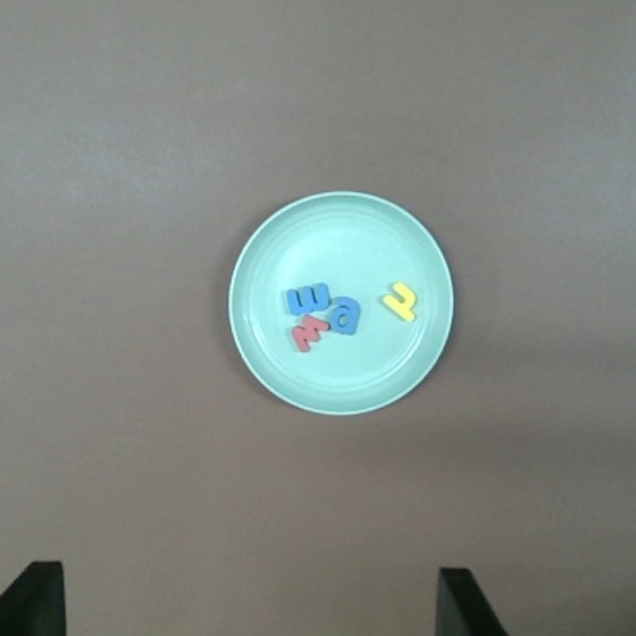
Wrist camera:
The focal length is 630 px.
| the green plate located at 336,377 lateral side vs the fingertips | Right. |
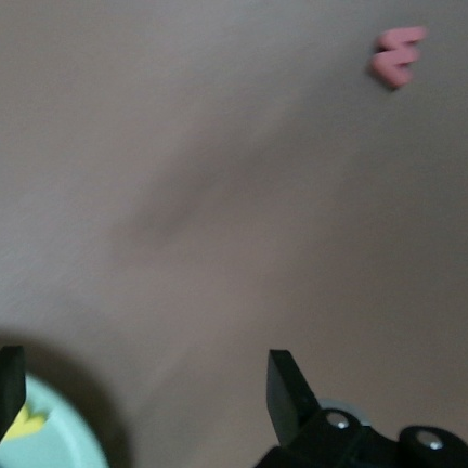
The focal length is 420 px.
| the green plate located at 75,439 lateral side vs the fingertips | Left. |
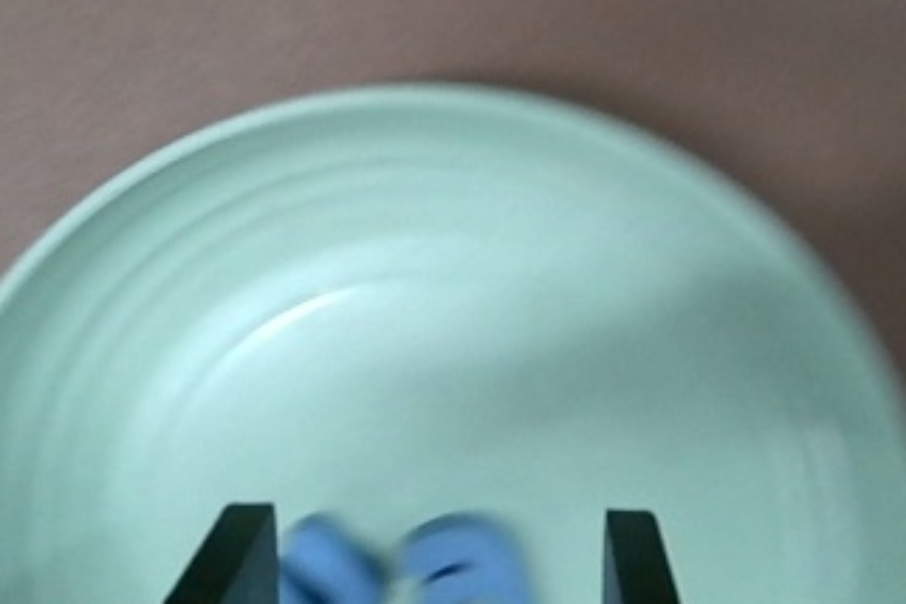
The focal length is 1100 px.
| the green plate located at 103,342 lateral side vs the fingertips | Left. |
